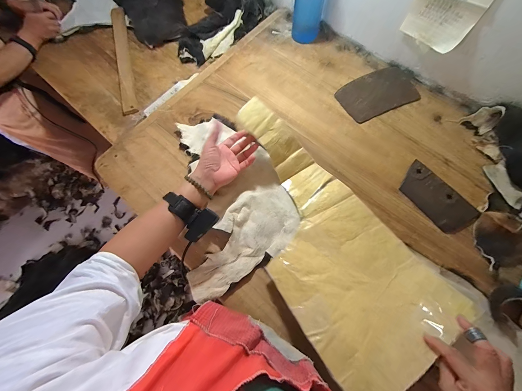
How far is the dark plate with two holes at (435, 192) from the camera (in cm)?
52.8
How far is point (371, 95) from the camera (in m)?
0.64
